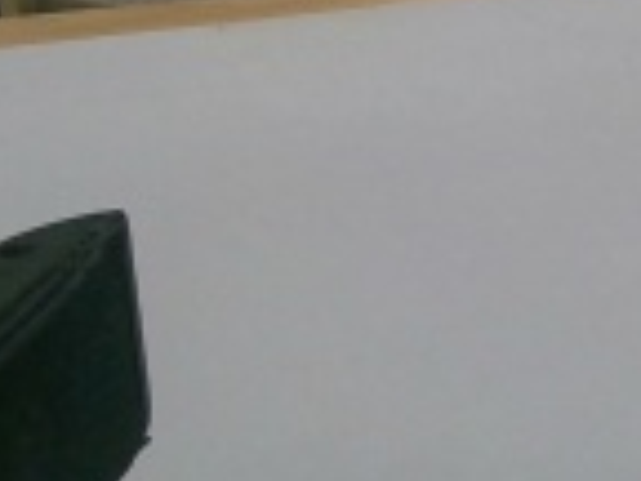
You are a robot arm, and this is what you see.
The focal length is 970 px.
Looking at the spot at pixel (589, 273) and the spot at pixel (634, 33), the one further back is the spot at pixel (634, 33).
Looking at the spot at pixel (11, 300) and the spot at pixel (576, 126), the one further back is the spot at pixel (576, 126).
Looking at the spot at pixel (131, 55) and the spot at pixel (625, 175), the one further back is the spot at pixel (131, 55).
The spot at pixel (389, 162) is at a depth of 33.9 centimeters.
The actual distance between the spot at pixel (576, 126) and the spot at pixel (589, 273) is close to 9.5 centimeters.
